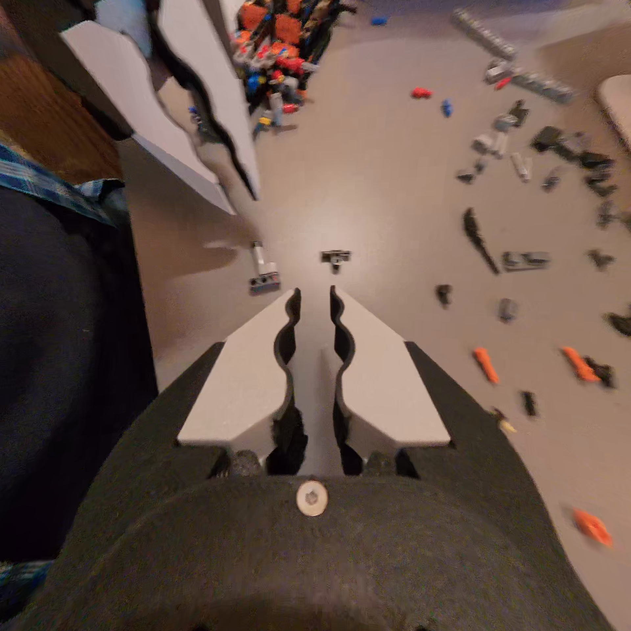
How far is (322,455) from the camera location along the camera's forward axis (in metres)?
0.169

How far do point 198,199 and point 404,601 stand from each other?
0.257 meters

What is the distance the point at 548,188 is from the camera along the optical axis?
0.754ft

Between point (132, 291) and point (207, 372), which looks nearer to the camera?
point (207, 372)

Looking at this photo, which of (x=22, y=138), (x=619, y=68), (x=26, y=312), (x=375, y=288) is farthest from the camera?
(x=22, y=138)

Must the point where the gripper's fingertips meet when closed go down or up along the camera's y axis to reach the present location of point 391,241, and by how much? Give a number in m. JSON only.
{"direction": "up", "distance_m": 0.045}

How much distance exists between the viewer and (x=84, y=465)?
15.4 cm

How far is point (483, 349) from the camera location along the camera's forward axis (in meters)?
0.184

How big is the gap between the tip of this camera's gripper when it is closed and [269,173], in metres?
0.142

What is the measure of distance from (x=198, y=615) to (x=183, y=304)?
0.613ft

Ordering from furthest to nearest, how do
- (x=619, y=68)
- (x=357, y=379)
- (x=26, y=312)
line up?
(x=619, y=68)
(x=26, y=312)
(x=357, y=379)

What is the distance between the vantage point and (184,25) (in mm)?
135

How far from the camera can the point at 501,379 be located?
7.25 inches

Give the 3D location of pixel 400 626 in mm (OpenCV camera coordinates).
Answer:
(12, 43, 36)

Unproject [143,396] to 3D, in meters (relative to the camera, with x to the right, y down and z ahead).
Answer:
(-0.121, 0.057, 0.186)

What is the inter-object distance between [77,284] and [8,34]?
12.7 cm

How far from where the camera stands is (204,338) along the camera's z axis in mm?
190

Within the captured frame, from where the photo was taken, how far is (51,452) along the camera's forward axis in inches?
5.41

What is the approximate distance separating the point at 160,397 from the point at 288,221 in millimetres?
178

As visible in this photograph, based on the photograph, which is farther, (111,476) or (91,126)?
(91,126)

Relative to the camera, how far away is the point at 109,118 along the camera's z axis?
0.135 meters

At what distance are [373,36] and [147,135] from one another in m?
0.288

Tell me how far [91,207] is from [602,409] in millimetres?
417

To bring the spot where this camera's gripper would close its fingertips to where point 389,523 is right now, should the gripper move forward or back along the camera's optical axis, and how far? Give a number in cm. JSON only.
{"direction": "back", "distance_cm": 10.6}

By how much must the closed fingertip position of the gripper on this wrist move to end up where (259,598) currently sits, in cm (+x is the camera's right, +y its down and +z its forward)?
(-0.9, 5.6, -11.4)

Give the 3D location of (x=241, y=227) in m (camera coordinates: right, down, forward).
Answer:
(-0.060, -0.072, 0.216)

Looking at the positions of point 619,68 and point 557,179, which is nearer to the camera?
point 557,179
